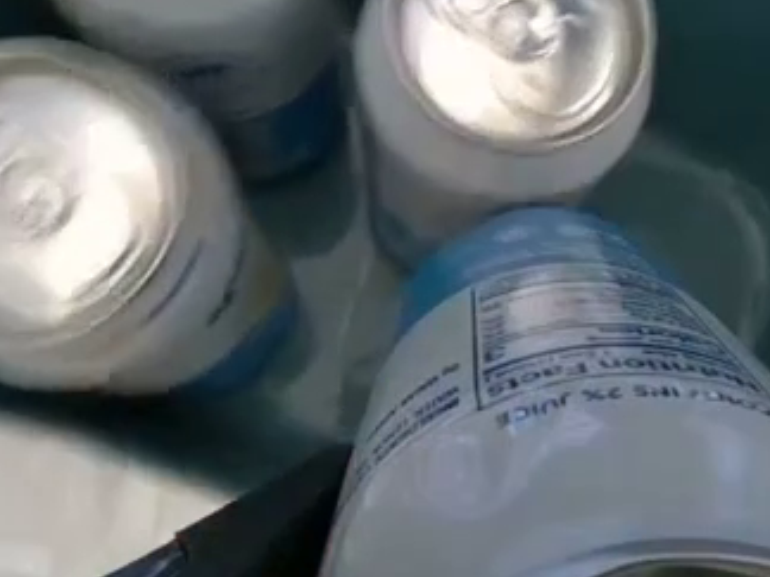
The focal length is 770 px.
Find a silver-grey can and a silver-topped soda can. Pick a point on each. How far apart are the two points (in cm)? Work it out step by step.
Silver-grey can: at (502, 43), depth ≈ 15.5 cm
Silver-topped soda can: at (65, 252), depth ≈ 13.8 cm
Offset in the image plane ≈ 9.0 cm
Depth offset = 15.5 - 13.8 = 1.7 cm
Total distance = √(offset in the image plane² + depth offset²) = √(9.0² + 1.7²) = 9.2 cm
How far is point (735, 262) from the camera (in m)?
0.292
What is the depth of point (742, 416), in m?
0.075
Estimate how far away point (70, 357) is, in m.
0.138
